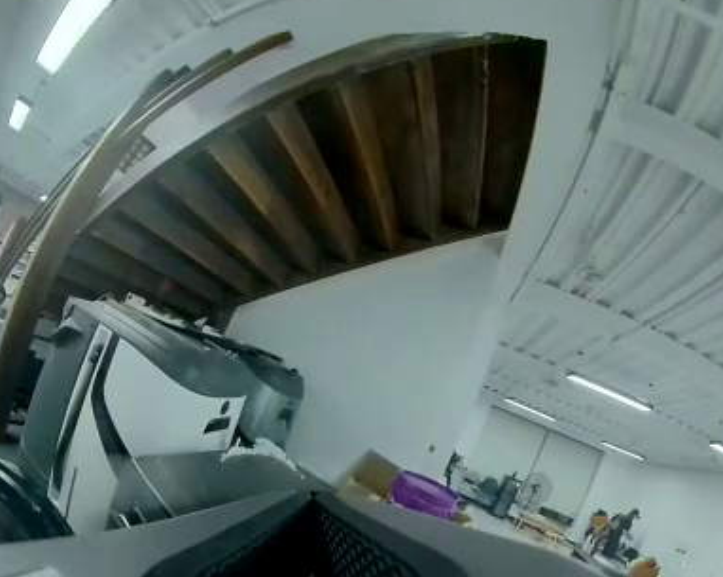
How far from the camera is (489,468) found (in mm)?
5052

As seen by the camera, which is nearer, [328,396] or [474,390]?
[328,396]

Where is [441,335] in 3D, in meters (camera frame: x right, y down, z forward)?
(0.502, 0.281, 1.762)

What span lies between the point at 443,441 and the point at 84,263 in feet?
8.547

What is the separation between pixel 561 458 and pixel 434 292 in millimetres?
5801

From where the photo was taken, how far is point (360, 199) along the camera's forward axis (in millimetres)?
1555

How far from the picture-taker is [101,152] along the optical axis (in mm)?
1099

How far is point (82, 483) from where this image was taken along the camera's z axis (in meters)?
0.444

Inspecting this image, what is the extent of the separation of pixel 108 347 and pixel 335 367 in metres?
1.353

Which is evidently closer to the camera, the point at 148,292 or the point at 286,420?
the point at 286,420

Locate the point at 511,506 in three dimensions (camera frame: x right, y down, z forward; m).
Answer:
(3.367, 4.326, 4.697)

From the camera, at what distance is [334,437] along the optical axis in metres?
1.624

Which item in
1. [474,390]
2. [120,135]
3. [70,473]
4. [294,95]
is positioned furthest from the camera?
[474,390]

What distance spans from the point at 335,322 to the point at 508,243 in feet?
3.943

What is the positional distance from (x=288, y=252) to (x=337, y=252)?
1.069 ft

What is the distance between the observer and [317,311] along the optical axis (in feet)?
6.405

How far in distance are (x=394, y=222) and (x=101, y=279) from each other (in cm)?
195.5

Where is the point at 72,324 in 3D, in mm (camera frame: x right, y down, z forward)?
(-879, 65, 622)

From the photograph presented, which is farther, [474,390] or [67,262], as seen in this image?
[474,390]

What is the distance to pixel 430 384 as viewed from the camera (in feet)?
5.480

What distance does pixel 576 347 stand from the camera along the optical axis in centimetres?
283.4

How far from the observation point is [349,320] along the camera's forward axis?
1.883 m

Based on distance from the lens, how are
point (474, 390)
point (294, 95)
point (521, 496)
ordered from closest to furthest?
1. point (294, 95)
2. point (474, 390)
3. point (521, 496)
